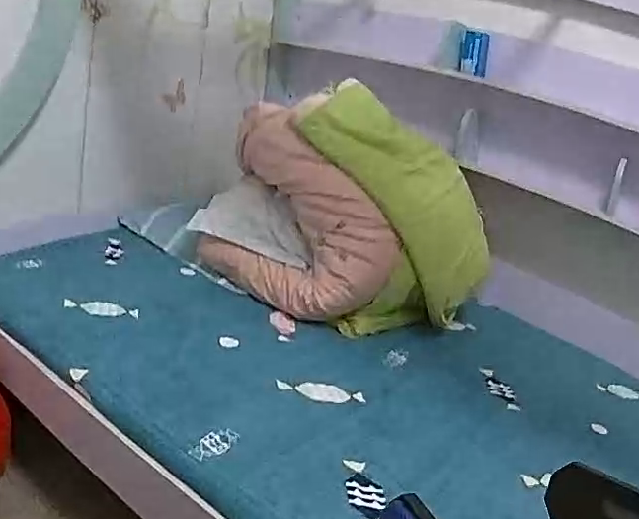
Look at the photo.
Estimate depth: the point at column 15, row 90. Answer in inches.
Somewhere near 51.0 inches.
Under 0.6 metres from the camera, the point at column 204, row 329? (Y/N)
N
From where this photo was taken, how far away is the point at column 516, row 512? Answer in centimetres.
About 92.3 centimetres.
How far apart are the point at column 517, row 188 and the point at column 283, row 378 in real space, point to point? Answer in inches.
Around 36.8 inches, point to point.
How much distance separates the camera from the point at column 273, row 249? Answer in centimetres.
The depth is 146.8 centimetres.
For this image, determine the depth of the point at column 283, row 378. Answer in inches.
Close to 46.1 inches.
